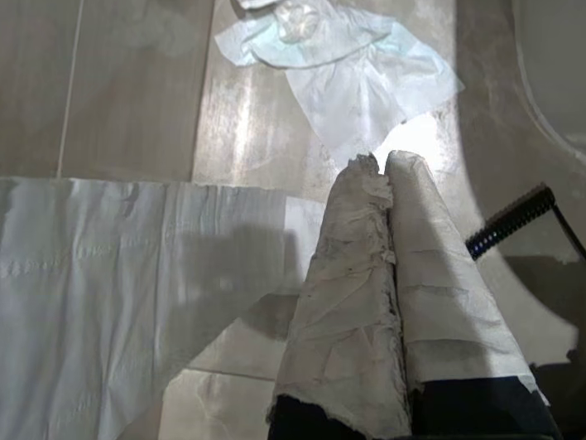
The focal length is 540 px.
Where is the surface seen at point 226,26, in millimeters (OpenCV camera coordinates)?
(-73, -216, 601)

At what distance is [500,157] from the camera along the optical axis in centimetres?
59.7

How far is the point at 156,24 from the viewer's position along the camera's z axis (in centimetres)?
46.1

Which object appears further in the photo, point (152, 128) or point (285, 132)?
point (285, 132)

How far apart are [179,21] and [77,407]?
407 millimetres

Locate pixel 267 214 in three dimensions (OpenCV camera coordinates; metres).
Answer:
(-0.023, -0.006, 0.509)

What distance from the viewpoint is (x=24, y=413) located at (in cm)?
15.4

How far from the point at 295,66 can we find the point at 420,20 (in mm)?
151

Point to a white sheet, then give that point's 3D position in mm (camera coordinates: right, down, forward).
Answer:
(4, 294), at (-72, 18, 140)

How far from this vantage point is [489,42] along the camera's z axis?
0.59 meters

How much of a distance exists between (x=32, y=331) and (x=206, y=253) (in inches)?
6.87

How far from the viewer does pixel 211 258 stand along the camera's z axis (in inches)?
13.23

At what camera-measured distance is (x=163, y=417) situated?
642mm

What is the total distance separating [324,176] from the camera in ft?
2.00

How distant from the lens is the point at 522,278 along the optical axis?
0.60 meters

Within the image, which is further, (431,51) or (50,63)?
(431,51)

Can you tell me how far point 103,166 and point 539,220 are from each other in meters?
0.46

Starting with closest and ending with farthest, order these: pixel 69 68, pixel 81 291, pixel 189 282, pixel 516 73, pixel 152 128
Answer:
pixel 81 291 < pixel 189 282 < pixel 69 68 < pixel 152 128 < pixel 516 73
